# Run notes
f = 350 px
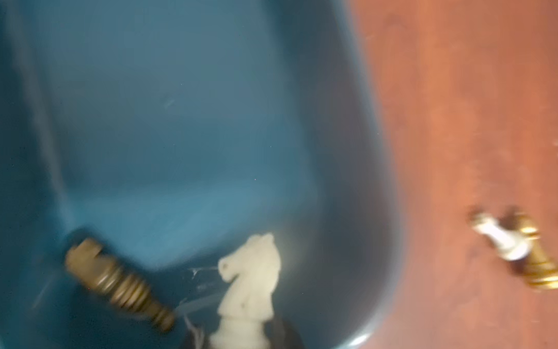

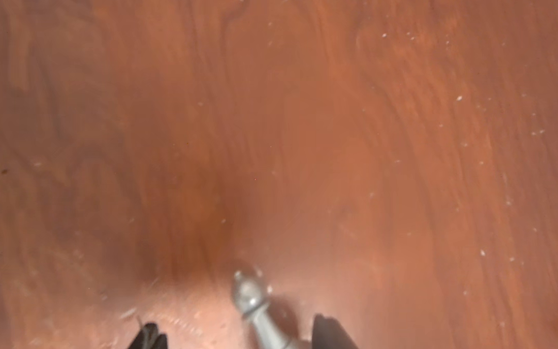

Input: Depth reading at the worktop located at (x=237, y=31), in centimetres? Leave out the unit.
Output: 13.9
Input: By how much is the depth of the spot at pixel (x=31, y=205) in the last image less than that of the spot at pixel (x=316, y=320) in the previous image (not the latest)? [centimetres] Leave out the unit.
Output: 3.9
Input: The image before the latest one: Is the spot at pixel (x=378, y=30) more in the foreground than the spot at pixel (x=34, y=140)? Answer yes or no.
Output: no
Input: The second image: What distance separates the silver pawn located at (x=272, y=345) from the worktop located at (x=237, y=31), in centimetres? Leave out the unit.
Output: 12.0
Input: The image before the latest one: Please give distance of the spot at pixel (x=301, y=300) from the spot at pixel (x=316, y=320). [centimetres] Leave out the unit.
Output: 1.8
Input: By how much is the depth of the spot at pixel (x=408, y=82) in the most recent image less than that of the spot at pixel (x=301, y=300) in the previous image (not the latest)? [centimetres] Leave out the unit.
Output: 3.2
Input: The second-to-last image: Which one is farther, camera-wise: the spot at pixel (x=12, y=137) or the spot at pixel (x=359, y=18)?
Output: spot at pixel (x=359, y=18)
